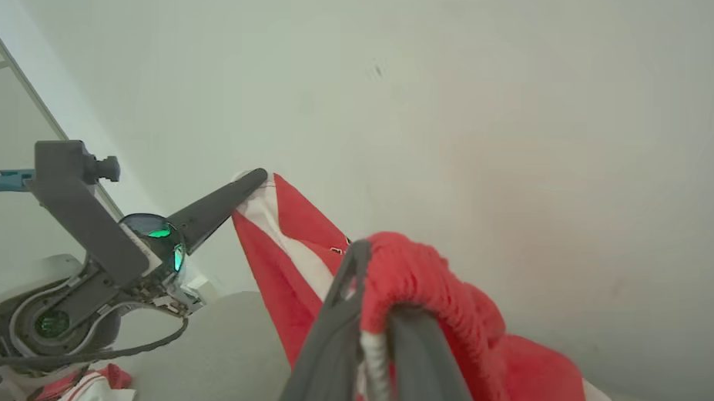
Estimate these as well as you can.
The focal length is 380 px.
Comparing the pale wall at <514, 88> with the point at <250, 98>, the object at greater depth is the point at <250, 98>.
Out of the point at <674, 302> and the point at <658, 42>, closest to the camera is the point at <658, 42>.
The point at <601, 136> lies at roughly 27.4 centimeters from the camera.
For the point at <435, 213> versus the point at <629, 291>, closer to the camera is the point at <629, 291>.
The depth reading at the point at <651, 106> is 24.4 centimeters.
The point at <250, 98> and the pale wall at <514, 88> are 39.1 centimeters apart.
